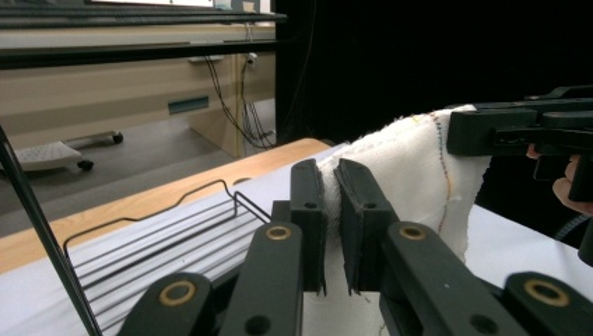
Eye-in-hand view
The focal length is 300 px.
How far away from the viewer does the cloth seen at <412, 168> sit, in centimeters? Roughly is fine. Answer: around 14 cm
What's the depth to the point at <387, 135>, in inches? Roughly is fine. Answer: around 5 in
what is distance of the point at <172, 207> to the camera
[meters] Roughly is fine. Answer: around 0.46 m
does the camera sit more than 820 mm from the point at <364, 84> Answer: yes
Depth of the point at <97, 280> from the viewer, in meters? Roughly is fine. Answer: around 0.32 m
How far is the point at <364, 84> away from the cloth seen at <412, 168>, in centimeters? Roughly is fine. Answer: around 142 cm
